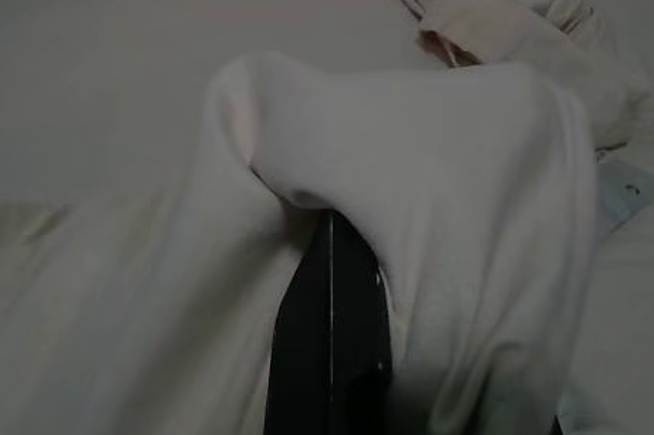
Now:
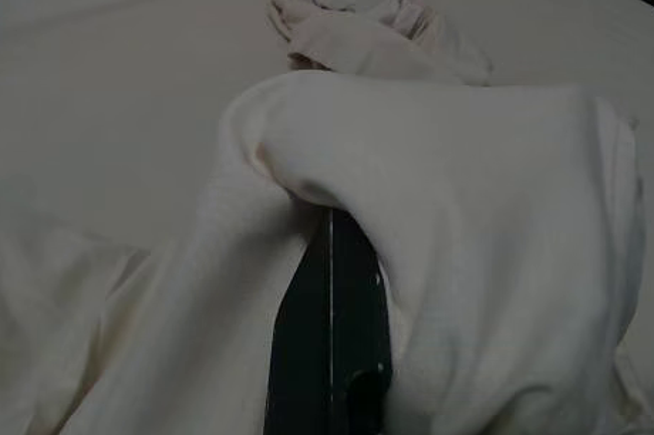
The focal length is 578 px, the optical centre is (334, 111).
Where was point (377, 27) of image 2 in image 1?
[529, 16]
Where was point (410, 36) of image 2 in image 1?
[563, 29]
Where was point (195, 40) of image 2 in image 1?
[317, 3]
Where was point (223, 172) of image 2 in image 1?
moved
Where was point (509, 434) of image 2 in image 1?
on the gripper
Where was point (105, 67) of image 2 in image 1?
[223, 21]
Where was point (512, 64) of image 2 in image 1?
out of view
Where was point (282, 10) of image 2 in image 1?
out of view
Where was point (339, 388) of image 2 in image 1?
on the gripper
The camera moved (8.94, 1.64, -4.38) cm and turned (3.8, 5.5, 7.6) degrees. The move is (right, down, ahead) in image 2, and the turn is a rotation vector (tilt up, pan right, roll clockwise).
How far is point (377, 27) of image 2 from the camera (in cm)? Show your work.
In image 1: (529, 16)
Lens distortion: small
Without the rotation = (529, 16) rotated by (-3.8, -5.5, -7.6) degrees = (456, 36)
Disparity in x = 456 - 377 = 79 px
Pixels from centre = 456 - 334 = 122 px
Depth = (focal length × move right - pixels from centre × move ahead) / disparity = (578 × 8.94 - 122 × (-4.38)) / 79 = (5167.32 - (-534.36)) / 79 = 5701.68 / 79 = 72.2 cm
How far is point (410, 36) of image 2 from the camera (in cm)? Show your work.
In image 1: (563, 29)
Lens distortion: small
Without the rotation = (563, 29) rotated by (-3.8, -5.5, -7.6) degrees = (490, 45)
Disparity in x = 490 - 410 = 80 px
Pixels from centre = 490 - 334 = 156 px
Depth = (focal length × move right - pixels from centre × move ahead) / disparity = (578 × 8.94 - 156 × (-4.38)) / 80 = (5167.32 - (-683.28)) / 80 = 5850.6 / 80 = 73.1 cm
